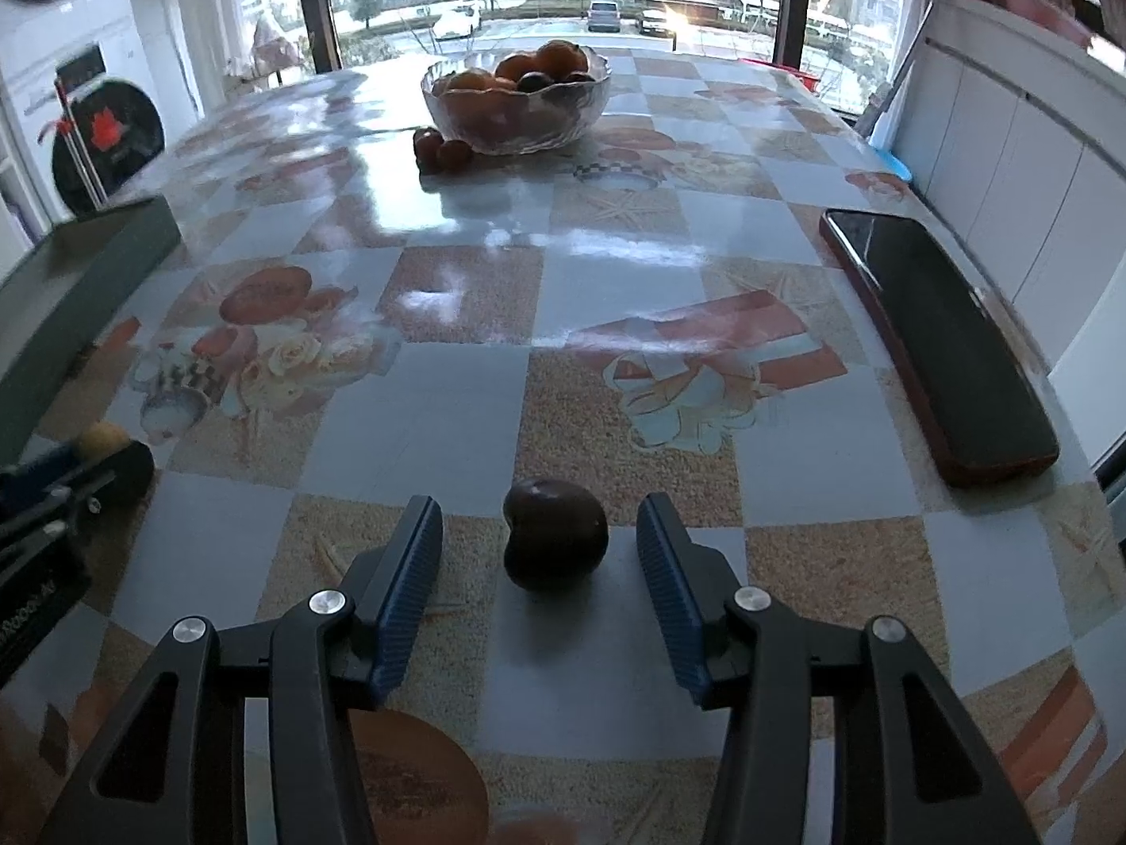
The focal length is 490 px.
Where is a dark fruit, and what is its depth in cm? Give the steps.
Position in the image: (555, 522)
Edges: (510, 535), (608, 533)
Apparent size = sqrt((608 - 510)**2 + (535 - 533)**2) = 98 px
Physical size ~ 2.3 cm
Distance from the camera = focal length * physical size / apparent size = 490 * 2.3 / 98 = 11.5 cm
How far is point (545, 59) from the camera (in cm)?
27.7
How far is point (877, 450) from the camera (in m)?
0.14
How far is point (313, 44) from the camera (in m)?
1.37
